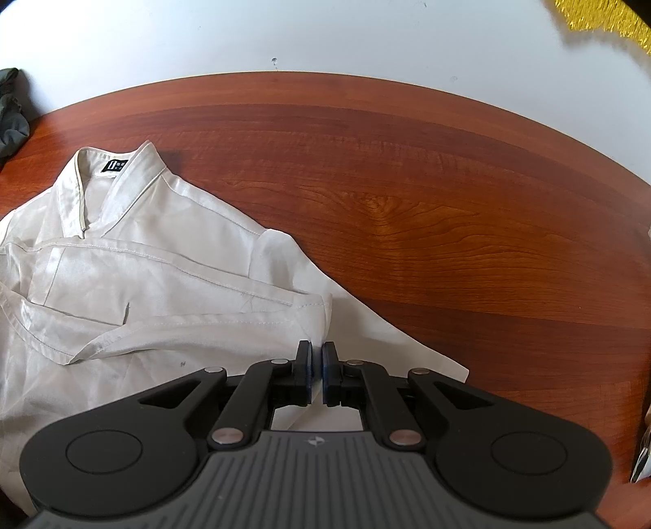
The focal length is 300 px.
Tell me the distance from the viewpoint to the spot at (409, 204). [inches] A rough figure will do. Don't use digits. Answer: ten inches
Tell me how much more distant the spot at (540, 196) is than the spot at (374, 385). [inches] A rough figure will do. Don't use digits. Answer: eight inches
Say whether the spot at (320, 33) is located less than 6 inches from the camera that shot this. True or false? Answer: false
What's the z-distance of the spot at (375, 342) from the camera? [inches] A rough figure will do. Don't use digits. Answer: eight inches
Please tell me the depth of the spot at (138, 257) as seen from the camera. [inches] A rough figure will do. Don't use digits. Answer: nine inches
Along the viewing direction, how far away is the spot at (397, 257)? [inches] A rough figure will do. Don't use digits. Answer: nine inches
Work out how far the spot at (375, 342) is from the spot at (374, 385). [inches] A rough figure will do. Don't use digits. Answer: five inches
